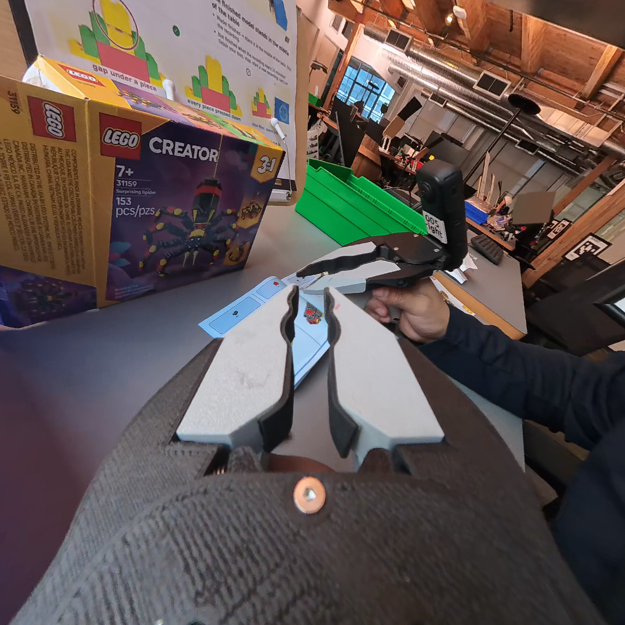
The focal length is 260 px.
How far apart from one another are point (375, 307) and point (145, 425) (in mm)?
283

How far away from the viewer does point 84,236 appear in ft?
0.524

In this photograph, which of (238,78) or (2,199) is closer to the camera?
(2,199)

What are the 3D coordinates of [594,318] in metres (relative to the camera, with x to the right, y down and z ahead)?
(1.086, 0.024, 1.009)

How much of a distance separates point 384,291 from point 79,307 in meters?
0.263

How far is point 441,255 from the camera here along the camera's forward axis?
0.922 ft

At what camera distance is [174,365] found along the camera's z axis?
19.7 cm

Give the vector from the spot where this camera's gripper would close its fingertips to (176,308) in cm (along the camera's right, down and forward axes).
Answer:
(-12.2, 1.2, 8.3)

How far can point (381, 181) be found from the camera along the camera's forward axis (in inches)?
166.66

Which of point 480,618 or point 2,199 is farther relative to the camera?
point 2,199

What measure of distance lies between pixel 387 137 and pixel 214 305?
3.779 meters

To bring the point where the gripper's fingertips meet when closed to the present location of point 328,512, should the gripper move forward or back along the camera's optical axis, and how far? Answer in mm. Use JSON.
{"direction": "back", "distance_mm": 105}

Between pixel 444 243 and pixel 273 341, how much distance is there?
0.266 metres

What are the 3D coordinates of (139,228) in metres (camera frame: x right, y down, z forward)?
(-0.121, -0.059, 0.182)

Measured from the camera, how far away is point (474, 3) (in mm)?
4231

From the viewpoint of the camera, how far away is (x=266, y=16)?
0.298 metres

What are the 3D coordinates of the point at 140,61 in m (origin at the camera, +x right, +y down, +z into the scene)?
(-0.139, -0.202, 0.211)

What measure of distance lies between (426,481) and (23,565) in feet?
0.545

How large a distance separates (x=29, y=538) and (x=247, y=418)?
0.134 meters

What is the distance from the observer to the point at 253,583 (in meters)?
0.040

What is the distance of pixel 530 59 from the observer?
14.674ft

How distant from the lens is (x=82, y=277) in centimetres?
17.5

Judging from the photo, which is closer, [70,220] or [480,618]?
[480,618]

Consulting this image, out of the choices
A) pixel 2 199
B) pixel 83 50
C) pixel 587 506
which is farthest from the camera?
pixel 587 506

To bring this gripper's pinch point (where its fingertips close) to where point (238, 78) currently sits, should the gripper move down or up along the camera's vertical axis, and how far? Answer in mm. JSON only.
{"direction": "up", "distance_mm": 241}

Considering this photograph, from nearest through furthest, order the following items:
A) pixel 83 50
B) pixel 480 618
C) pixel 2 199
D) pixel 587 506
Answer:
1. pixel 480 618
2. pixel 2 199
3. pixel 83 50
4. pixel 587 506

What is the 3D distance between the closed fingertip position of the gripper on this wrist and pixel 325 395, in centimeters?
12.6
